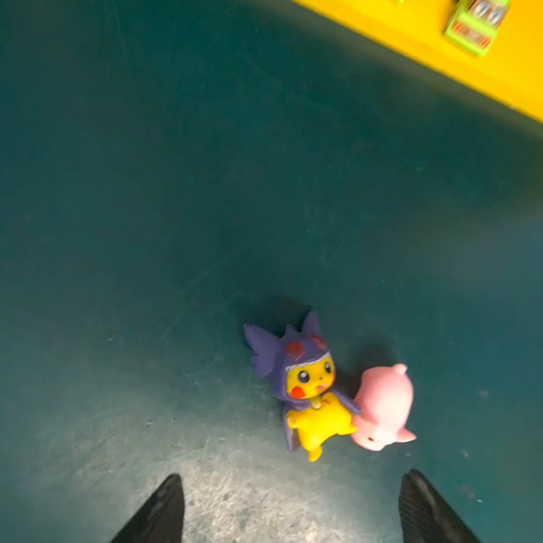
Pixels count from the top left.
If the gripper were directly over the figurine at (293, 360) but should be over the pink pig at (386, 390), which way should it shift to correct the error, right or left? right
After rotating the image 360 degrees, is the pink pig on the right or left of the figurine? right
